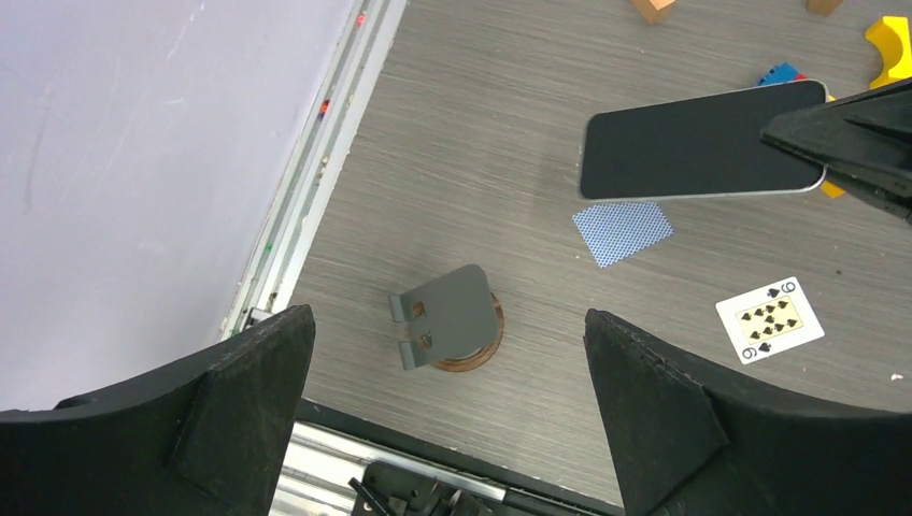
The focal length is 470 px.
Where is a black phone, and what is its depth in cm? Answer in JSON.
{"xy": [675, 149], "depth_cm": 30.7}
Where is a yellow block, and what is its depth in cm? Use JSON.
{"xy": [887, 32], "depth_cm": 49.9}
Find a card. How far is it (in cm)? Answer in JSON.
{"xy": [770, 323], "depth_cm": 45.2}
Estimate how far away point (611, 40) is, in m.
0.531
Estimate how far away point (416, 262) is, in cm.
48.1
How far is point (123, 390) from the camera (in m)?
0.082
